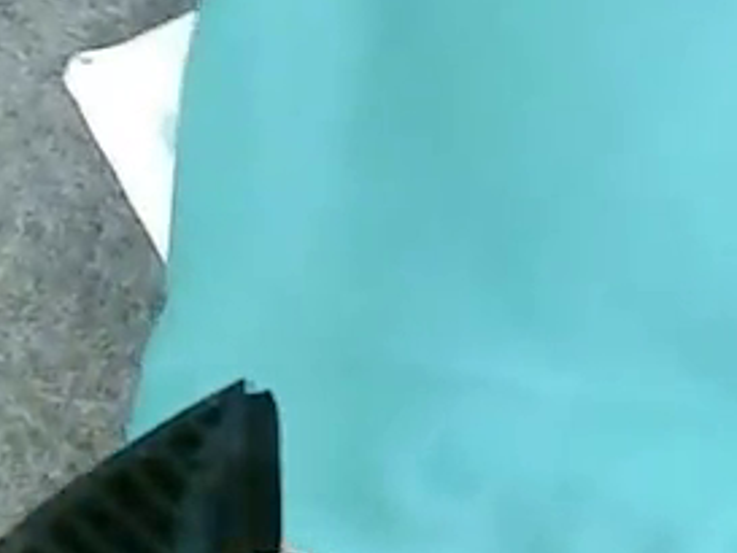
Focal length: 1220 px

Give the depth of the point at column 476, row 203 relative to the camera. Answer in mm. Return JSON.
{"estimate_mm": 206}
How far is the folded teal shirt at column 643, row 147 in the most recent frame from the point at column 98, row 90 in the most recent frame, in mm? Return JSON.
{"estimate_mm": 99}
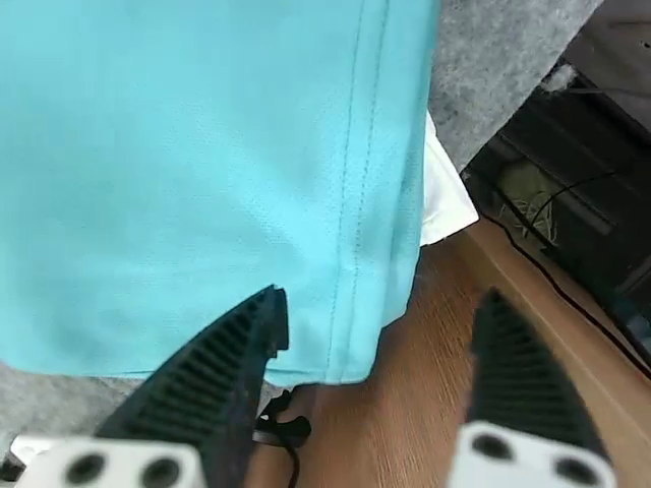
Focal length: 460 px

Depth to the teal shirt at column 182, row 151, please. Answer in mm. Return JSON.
{"estimate_mm": 149}
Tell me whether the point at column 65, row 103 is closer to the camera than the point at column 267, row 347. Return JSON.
{"estimate": false}
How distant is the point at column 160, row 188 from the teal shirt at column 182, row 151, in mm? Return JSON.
{"estimate_mm": 15}
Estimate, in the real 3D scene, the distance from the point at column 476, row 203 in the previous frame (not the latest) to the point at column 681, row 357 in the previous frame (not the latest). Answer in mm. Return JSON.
{"estimate_mm": 46}
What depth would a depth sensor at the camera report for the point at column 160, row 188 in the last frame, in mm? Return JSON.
{"estimate_mm": 154}
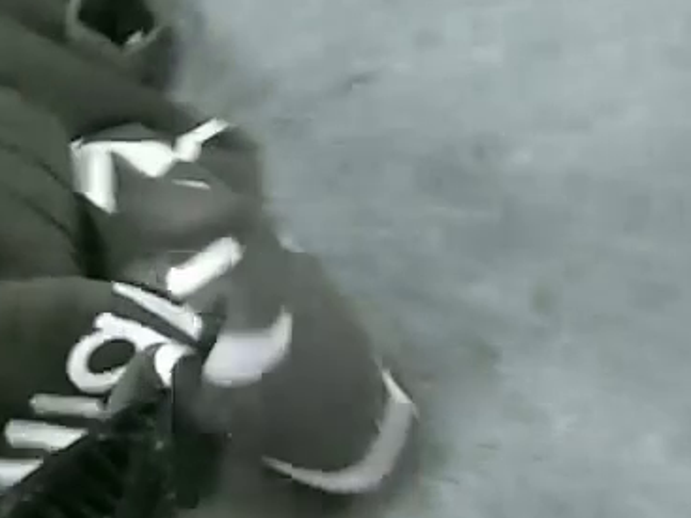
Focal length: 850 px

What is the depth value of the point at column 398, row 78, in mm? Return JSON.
{"estimate_mm": 160}
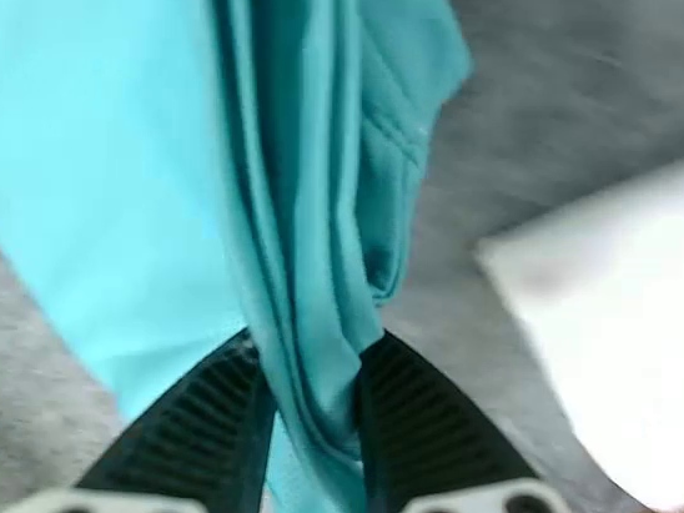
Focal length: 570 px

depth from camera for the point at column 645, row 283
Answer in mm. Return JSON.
{"estimate_mm": 185}
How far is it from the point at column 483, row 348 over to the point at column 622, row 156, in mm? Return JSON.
{"estimate_mm": 92}
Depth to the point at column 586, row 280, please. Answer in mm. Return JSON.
{"estimate_mm": 188}
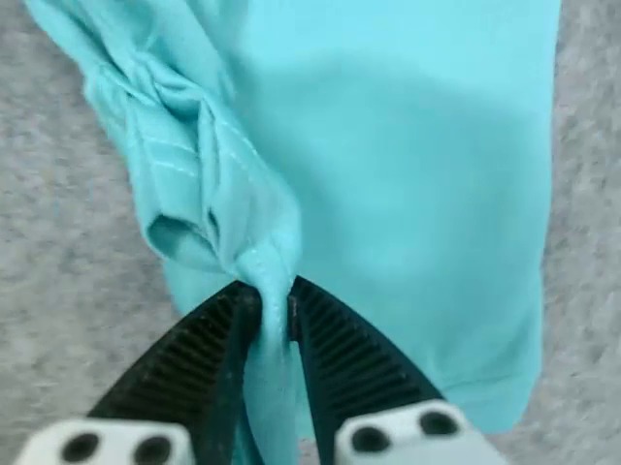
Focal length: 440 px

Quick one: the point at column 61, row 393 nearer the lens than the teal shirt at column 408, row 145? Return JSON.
{"estimate": false}
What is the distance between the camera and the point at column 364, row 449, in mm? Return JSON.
{"estimate_mm": 74}
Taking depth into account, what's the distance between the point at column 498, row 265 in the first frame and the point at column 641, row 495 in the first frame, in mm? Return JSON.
{"estimate_mm": 51}
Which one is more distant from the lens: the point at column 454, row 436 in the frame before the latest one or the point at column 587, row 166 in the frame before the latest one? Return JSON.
{"estimate": "point at column 587, row 166 in the frame before the latest one"}
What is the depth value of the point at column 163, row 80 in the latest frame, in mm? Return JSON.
{"estimate_mm": 116}
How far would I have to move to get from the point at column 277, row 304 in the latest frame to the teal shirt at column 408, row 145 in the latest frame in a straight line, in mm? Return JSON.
{"estimate_mm": 62}
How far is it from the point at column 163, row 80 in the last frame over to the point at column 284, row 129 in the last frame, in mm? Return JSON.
{"estimate_mm": 36}
